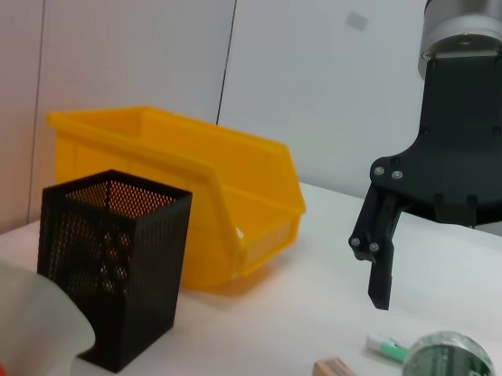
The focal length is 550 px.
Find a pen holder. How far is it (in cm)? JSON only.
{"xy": [113, 226], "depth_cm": 33.9}
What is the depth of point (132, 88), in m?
0.673
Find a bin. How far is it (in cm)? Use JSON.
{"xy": [240, 176], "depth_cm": 58.0}
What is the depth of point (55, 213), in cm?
35.2
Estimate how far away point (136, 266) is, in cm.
34.8
